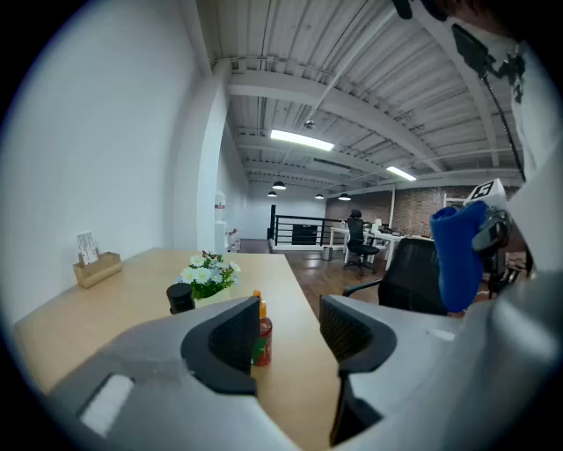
Operator: Calculate the distance from pixel (333, 165) to pixel (186, 136). Measure in metres. Just the number.
Robot: 3.75
Operator: Depth reading at pixel (333, 165) (metres)? Just the number.
Robot: 3.64
Operator: From where this photo was taken, how far away is pixel (219, 208) (metres)? Just the number.
Robot: 1.87
